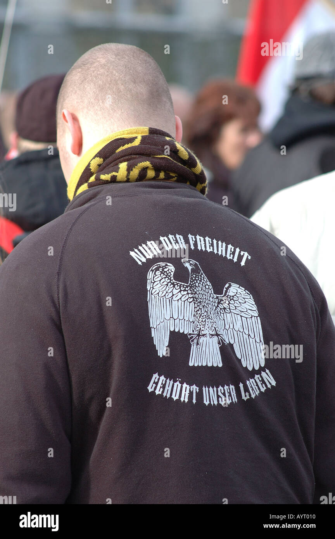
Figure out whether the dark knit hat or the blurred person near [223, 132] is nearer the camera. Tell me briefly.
the dark knit hat
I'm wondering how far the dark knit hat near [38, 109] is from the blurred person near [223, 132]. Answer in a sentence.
That's roughly 1.11 metres.
